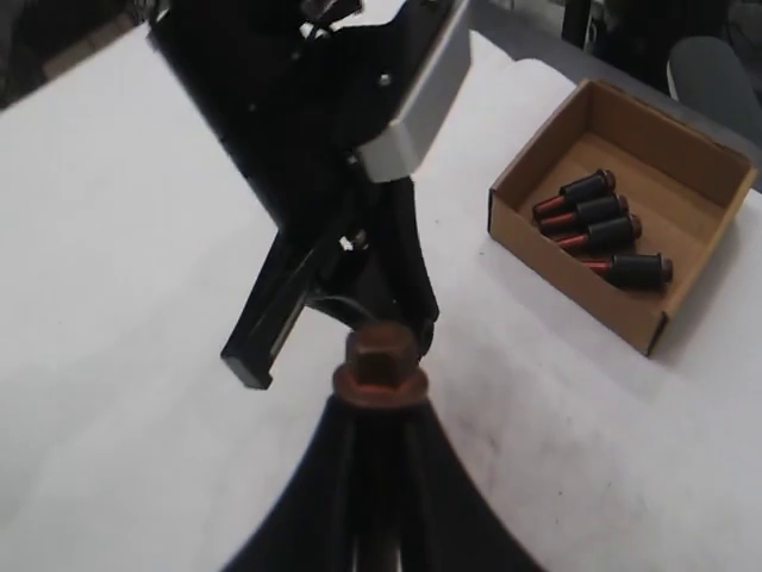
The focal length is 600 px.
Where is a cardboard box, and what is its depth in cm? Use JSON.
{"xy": [686, 184], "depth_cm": 47.6}
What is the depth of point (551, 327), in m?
0.423
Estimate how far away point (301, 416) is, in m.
0.399
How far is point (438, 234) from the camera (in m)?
0.488
